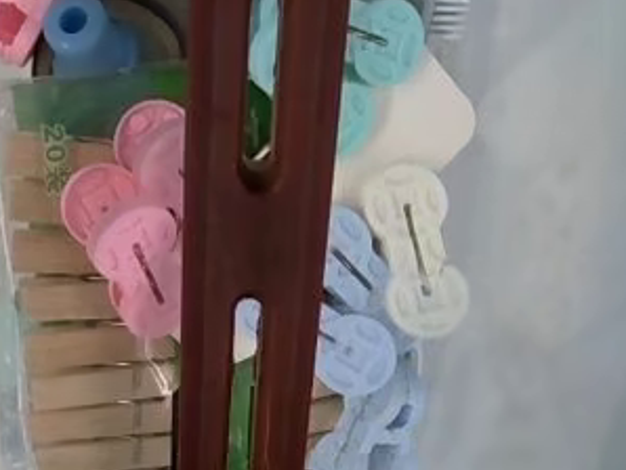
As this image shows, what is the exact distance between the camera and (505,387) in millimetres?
335

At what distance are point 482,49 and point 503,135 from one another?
0.097ft

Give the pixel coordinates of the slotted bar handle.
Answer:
[263, 173]

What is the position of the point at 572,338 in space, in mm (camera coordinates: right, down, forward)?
(97, 40, 329)

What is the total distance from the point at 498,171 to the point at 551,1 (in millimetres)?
55

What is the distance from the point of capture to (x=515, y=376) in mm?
333

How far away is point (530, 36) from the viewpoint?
28.4 centimetres

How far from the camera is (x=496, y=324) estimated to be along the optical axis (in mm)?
322

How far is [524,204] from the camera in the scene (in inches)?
11.96

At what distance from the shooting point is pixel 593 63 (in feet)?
0.954

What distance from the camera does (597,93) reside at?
29.4cm

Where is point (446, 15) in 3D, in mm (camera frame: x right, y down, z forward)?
(40, -68, 275)

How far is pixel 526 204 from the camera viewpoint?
0.304 m
